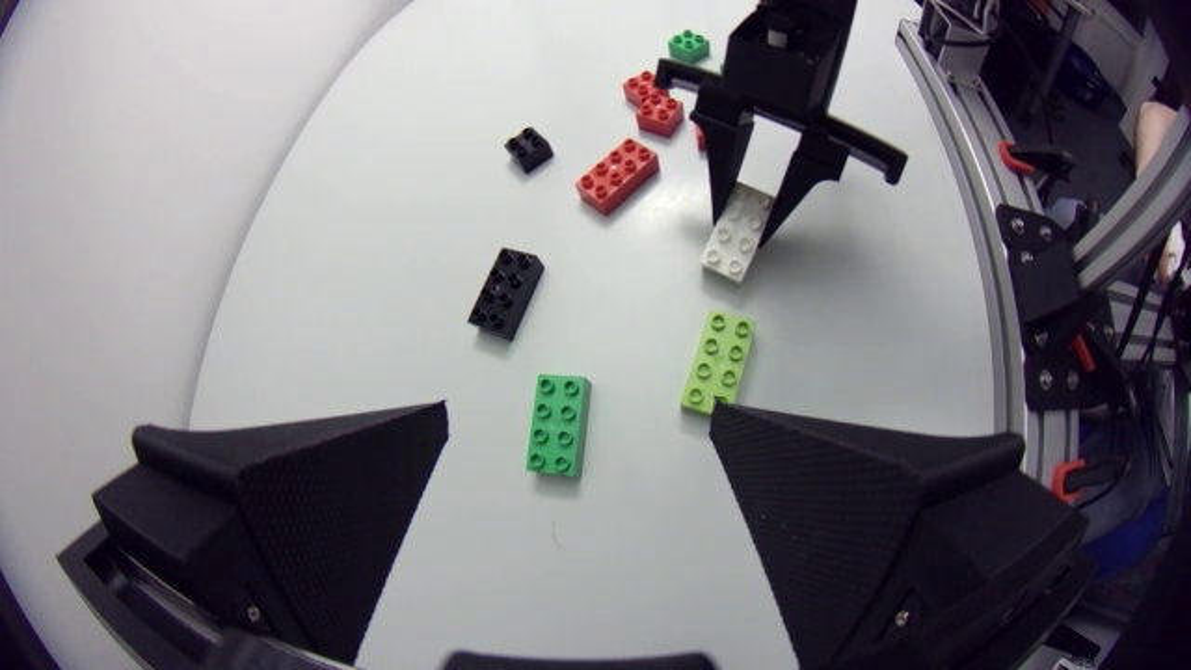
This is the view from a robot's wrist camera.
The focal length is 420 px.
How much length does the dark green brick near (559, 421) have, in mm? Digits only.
64

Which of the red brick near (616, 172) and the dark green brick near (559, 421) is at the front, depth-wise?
dark green brick

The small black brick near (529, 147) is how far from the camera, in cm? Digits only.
35.1

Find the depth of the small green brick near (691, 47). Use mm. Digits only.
357

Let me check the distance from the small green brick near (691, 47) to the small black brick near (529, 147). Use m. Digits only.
0.197

